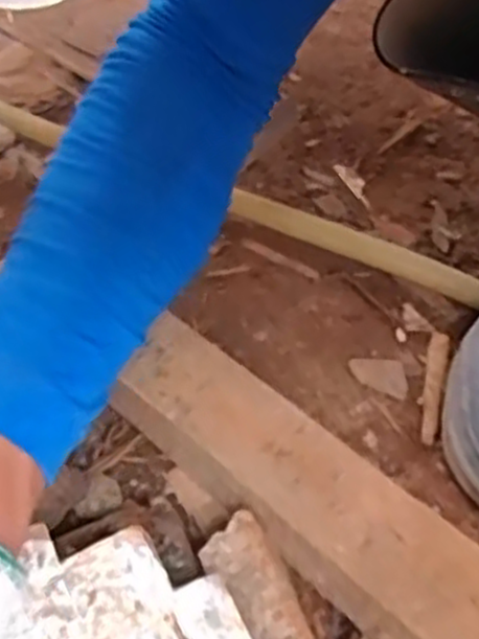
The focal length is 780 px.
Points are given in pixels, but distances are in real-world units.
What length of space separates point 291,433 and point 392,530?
0.208 ft

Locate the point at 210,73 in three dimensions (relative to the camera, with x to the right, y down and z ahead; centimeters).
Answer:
(-1.1, -10.0, 30.9)

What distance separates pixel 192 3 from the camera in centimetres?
30.4

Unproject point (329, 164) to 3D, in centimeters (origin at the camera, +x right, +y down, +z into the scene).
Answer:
(7.3, -12.5, 62.8)

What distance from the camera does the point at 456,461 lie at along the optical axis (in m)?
0.46

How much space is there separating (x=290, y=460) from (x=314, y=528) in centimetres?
3.5

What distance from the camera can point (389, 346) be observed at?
1.699ft

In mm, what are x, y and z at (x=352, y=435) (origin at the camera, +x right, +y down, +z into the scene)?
(62, 60, 476)

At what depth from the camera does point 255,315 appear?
0.52 metres

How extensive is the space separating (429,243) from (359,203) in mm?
58

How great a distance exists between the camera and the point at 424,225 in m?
0.59

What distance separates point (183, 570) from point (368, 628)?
0.09m

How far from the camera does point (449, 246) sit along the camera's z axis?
582 millimetres

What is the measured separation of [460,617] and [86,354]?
0.21 metres

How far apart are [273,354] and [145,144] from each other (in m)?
0.22

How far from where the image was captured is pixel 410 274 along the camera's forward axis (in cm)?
55.3

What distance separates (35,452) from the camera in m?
0.27

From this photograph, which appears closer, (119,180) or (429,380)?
(119,180)

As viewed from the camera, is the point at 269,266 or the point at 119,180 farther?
the point at 269,266

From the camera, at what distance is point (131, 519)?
1.341 ft
